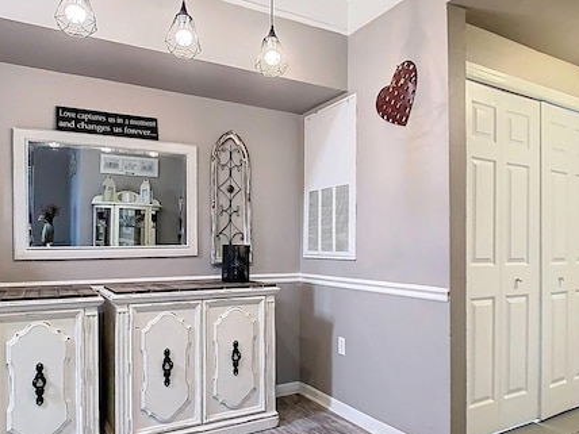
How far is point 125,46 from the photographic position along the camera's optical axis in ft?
8.64

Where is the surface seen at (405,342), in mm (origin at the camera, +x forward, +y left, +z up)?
(2623, -659, -717)

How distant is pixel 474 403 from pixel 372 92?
1955 millimetres

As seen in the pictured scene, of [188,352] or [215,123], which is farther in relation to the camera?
[215,123]

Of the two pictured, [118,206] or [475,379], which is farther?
[118,206]

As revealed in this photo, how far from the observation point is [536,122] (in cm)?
297

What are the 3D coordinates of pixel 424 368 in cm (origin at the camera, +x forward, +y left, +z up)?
(248, -73, -82)

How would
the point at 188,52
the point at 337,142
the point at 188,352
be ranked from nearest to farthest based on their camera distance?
the point at 188,52 → the point at 188,352 → the point at 337,142

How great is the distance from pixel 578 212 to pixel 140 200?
9.80 ft

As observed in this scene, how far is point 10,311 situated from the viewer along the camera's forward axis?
232 centimetres

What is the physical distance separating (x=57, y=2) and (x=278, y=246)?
80.4 inches

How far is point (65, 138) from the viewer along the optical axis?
2983 mm

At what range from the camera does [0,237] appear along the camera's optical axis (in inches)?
111

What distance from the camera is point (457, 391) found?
7.71ft

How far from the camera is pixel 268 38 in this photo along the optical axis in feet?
7.85

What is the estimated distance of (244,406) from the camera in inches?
114

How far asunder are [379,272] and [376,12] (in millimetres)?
1595

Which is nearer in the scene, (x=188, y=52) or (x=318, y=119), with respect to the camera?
(x=188, y=52)

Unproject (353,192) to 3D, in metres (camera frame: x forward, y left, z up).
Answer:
(3.12, -0.43, 0.16)

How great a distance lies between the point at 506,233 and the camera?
2785 mm

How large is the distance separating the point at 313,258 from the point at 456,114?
157cm

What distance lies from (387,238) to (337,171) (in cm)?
71

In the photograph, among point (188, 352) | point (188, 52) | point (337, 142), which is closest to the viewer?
point (188, 52)
